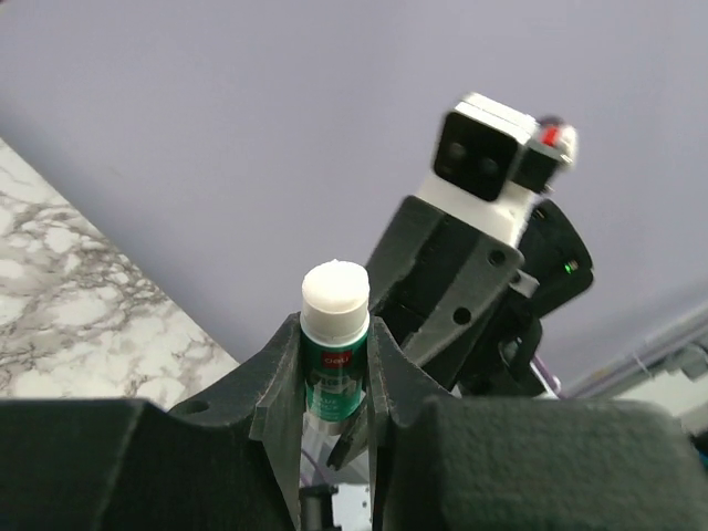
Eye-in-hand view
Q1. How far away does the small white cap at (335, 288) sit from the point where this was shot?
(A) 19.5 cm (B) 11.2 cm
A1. (B) 11.2 cm

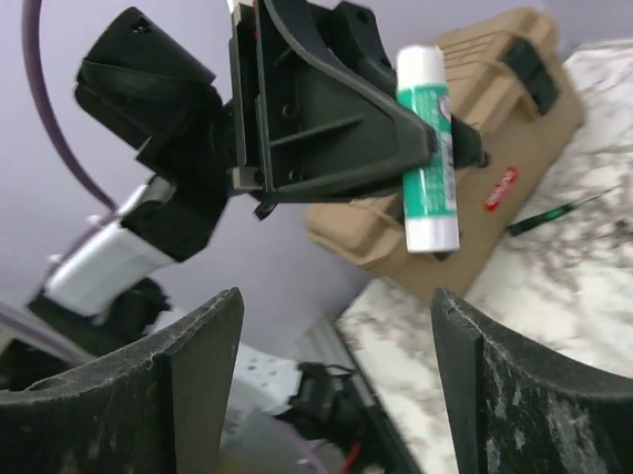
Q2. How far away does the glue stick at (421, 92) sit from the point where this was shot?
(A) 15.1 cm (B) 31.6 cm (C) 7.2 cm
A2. (A) 15.1 cm

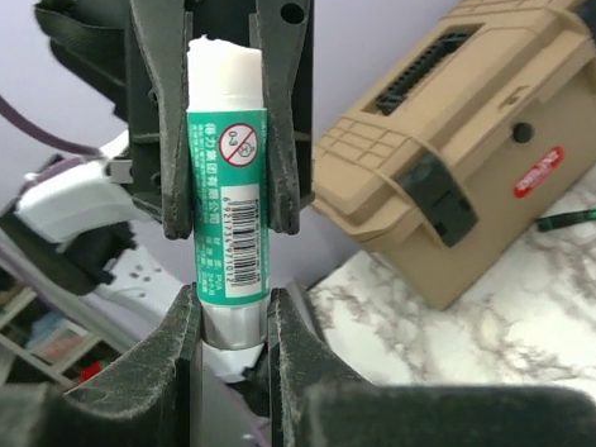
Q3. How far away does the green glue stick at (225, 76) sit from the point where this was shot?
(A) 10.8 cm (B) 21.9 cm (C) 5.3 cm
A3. (A) 10.8 cm

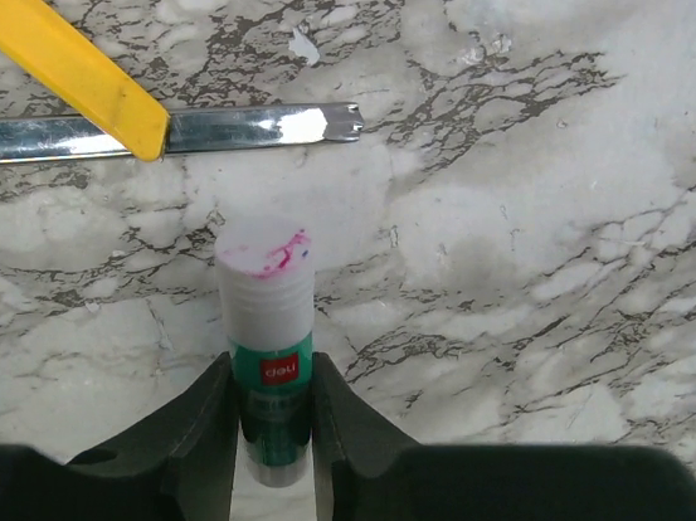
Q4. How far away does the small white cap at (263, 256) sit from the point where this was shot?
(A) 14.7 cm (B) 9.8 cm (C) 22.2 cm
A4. (B) 9.8 cm

